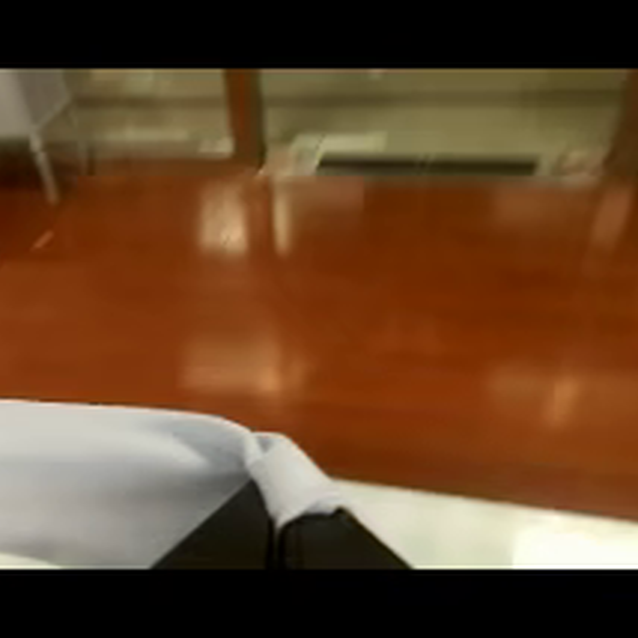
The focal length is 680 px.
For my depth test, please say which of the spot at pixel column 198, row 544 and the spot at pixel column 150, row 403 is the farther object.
The spot at pixel column 150, row 403
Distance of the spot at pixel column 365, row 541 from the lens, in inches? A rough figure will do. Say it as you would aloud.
Six inches
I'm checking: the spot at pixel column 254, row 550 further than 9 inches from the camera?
No
